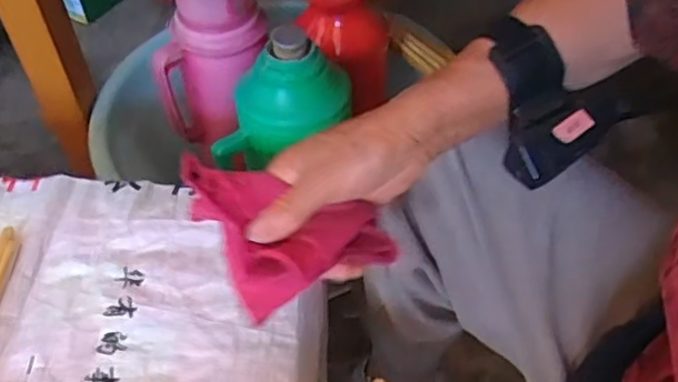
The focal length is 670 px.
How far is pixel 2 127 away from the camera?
1112 mm

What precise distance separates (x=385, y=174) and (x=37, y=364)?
30.5 cm

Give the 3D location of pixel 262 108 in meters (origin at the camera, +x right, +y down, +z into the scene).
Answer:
(-0.078, -0.085, 0.683)

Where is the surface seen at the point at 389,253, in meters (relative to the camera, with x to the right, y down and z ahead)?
(0.032, 0.040, 0.420)

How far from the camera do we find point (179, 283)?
0.536m

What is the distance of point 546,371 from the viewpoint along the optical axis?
18.65 inches

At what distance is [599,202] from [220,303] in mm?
287

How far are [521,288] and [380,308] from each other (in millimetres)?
144

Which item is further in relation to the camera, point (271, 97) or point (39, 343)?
point (271, 97)

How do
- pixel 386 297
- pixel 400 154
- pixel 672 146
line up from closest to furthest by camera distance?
pixel 400 154
pixel 386 297
pixel 672 146

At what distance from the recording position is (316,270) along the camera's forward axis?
384 millimetres

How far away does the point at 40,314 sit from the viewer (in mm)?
523

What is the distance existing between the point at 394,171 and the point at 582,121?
0.115 meters

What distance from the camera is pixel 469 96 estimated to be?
39.1 centimetres

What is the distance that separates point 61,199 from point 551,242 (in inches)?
16.33

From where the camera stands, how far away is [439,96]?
39.1 cm

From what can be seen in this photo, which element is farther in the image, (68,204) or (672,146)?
(672,146)

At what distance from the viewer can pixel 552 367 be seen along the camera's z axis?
18.52 inches

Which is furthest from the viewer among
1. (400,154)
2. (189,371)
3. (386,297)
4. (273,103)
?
(273,103)

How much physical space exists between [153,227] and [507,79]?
1.084 feet

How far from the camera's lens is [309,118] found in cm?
66.4

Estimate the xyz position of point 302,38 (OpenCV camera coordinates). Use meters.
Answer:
(-0.035, -0.150, 0.655)

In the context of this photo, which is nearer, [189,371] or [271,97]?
[189,371]
